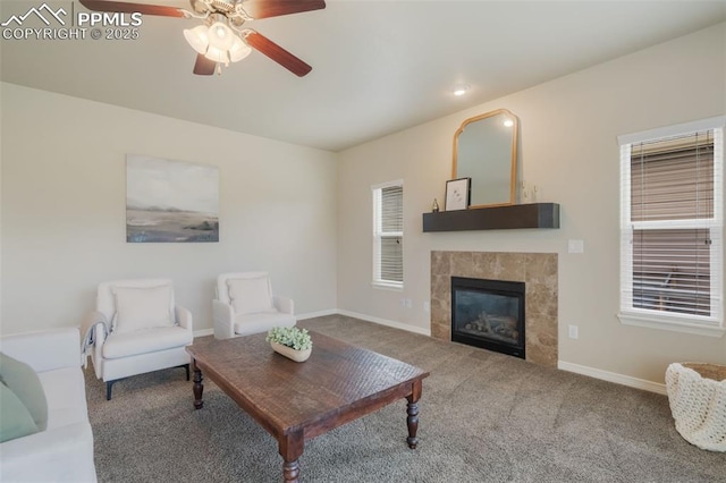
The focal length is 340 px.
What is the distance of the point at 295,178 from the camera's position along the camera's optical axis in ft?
17.7

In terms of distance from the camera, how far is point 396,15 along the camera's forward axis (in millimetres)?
2363

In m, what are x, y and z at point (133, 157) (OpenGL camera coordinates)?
(-2.66, 0.98, -3.98)

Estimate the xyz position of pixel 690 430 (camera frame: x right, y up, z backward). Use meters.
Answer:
(2.03, -1.17, -2.12)

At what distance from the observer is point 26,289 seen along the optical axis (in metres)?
3.41

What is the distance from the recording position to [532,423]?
231cm

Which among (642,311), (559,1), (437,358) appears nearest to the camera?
(559,1)

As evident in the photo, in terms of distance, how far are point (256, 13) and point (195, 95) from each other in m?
2.15

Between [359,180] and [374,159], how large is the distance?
1.52ft

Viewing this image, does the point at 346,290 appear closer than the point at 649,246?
No

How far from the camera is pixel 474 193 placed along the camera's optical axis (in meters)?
3.91

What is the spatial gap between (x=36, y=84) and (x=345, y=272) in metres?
4.27

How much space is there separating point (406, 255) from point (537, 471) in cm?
313

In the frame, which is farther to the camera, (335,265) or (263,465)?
(335,265)

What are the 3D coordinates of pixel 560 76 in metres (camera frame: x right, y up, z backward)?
(1.89, 1.58, -3.28)

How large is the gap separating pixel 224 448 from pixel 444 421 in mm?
1405

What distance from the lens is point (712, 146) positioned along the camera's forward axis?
8.45 ft

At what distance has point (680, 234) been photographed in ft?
8.89

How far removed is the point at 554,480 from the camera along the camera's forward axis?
1770 mm

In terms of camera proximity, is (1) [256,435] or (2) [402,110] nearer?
(1) [256,435]

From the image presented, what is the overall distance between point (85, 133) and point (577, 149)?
5051 mm

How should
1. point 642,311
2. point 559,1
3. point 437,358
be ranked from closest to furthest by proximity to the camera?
point 559,1 < point 642,311 < point 437,358

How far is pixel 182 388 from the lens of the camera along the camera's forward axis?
286 centimetres
